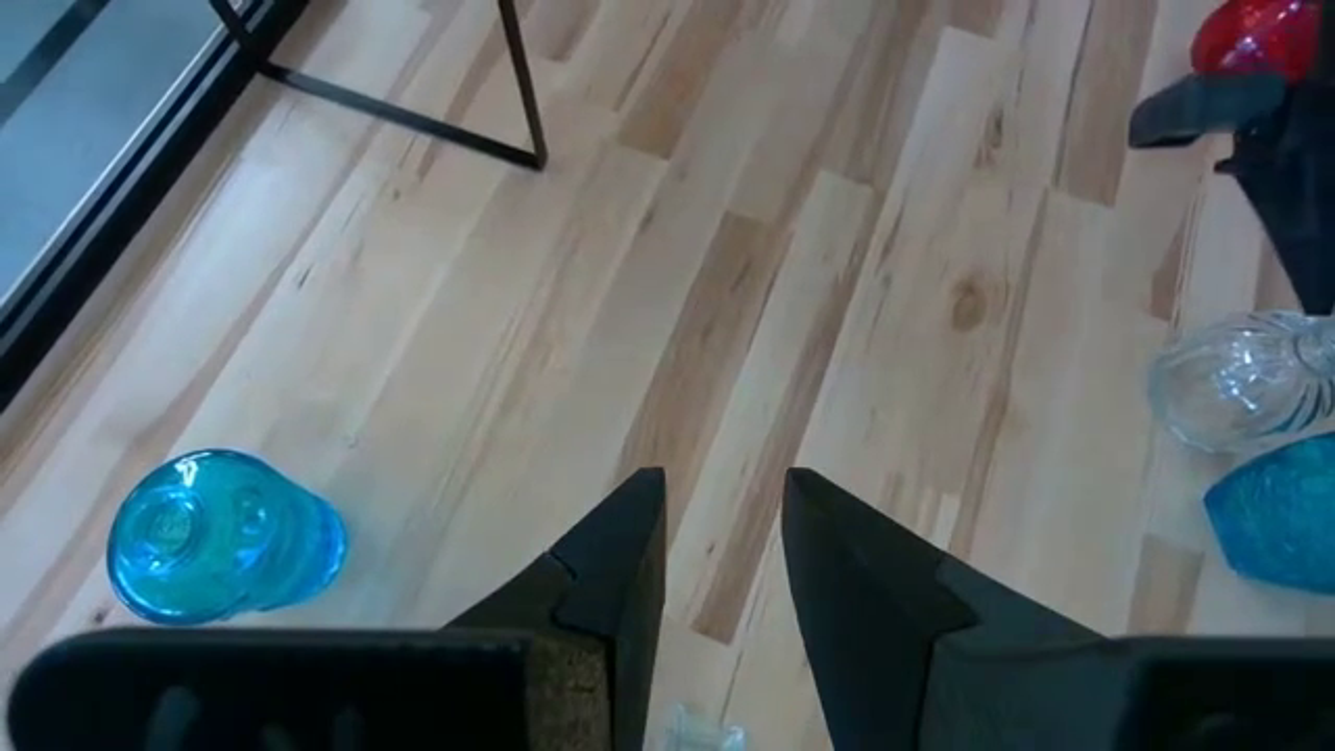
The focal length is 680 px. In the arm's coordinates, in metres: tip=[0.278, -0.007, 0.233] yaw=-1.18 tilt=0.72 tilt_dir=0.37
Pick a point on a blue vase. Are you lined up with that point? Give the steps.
Blue vase: at (1273, 501)
Going straight down, the gripper lands at: (689, 597)
Gap right in the image ≈ 0.262 m
Gap up in the image ≈ 0.036 m
Image right, in the arm's axes = (cos(yaw), sin(yaw)) = (cos(-1.18), sin(-1.18)) = (0.381, -0.925)
Image up, in the arm's axes = (-sin(yaw), cos(yaw)) = (0.925, 0.381)
Move = gap right × image right + gap up × image up = 0.262 × (0.381, -0.925) + 0.036 × (0.925, 0.381) = (0.133, -0.229) m
New position = tip + move = (0.278, -0.007) + (0.133, -0.229) = (0.411, -0.236) m
Distance to move = √(0.133² + (-0.229)²) = 0.265 m
Lined up (within 0.02 m)? 0.265 ≥ 0.02, so no
